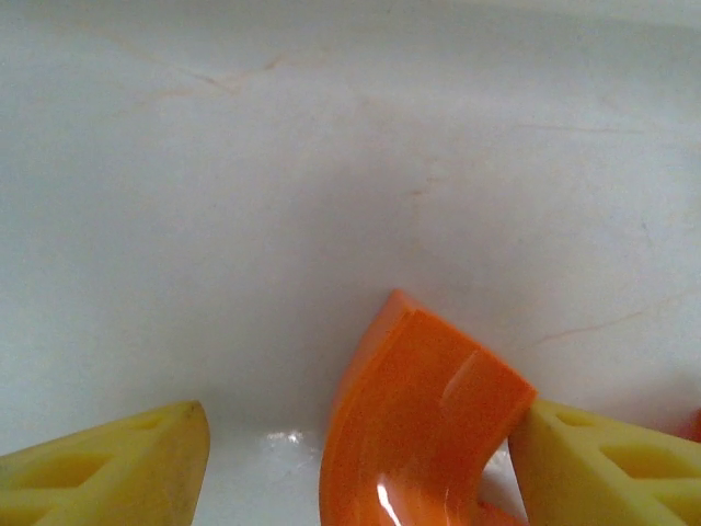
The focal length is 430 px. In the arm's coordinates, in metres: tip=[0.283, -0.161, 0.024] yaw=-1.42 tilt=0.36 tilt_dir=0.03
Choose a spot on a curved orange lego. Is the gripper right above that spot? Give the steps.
Curved orange lego: at (422, 433)
Spot straight below the gripper: (358, 422)
Error right in the image ≈ 0.011 m
Error up in the image ≈ 0.004 m
Image right, in the arm's axes = (cos(yaw), sin(yaw)) = (cos(-1.42), sin(-1.42)) = (0.150, -0.989)
Image up, in the arm's axes = (-sin(yaw), cos(yaw)) = (0.989, 0.150)
Move = error right · image right + error up · image up = 0.011 · (0.150, -0.989) + 0.004 · (0.989, 0.150) = (0.006, -0.010) m
New position = tip + move = (0.283, -0.161) + (0.006, -0.010) = (0.289, -0.171) m
Distance to move = √(0.006² + (-0.010)²) = 0.012 m
Lined up (within 0.02 m)? 0.012 < 0.02, so yes
